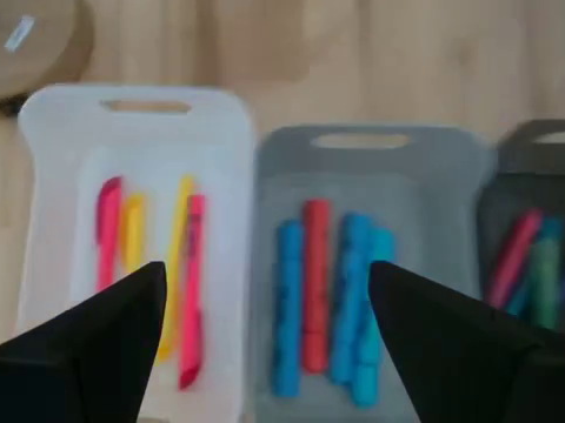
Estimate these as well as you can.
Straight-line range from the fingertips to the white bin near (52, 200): 20 cm.
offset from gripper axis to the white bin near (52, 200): Left by 13 cm and down by 2 cm.
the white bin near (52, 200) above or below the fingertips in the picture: Above.
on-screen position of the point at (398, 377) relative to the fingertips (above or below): Below.
